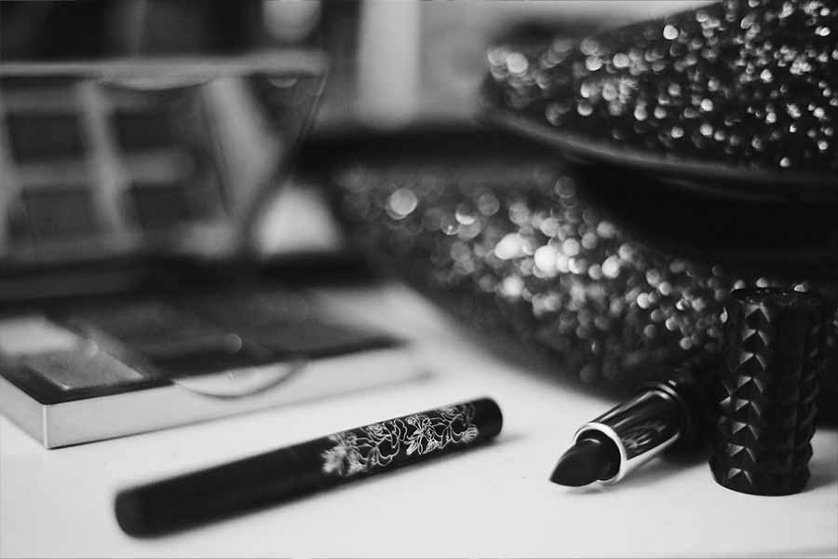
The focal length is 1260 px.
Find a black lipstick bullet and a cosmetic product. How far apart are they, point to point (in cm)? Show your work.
Black lipstick bullet: at (640, 427), depth ≈ 28.2 cm
Cosmetic product: at (304, 468), depth ≈ 26.6 cm
Offset across the image ≈ 7.4 cm
Depth offset = 28.2 - 26.6 = 1.6 cm
Distance = sqrt(offset across the image^2 + depth offset^2) = sqrt(7.4^2 + 1.6^2) = 7.6 cm
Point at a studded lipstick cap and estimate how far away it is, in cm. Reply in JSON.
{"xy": [767, 391], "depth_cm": 27.3}
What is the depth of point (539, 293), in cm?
33.9
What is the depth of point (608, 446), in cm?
27.6
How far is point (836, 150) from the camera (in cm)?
28.8
